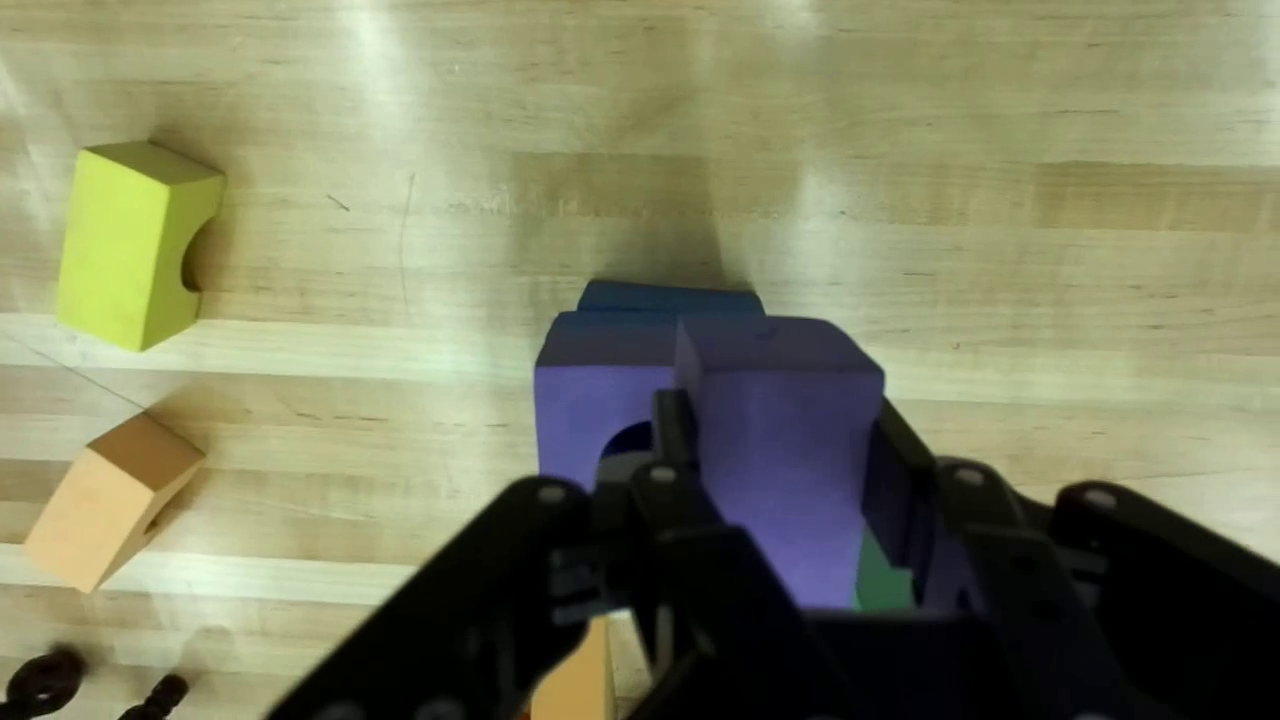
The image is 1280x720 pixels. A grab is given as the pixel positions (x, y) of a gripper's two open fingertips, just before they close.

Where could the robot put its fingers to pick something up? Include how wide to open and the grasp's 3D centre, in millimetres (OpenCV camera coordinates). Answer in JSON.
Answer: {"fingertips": [[159, 135], [175, 339]], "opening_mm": 90, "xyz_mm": [-203, -50, 315]}

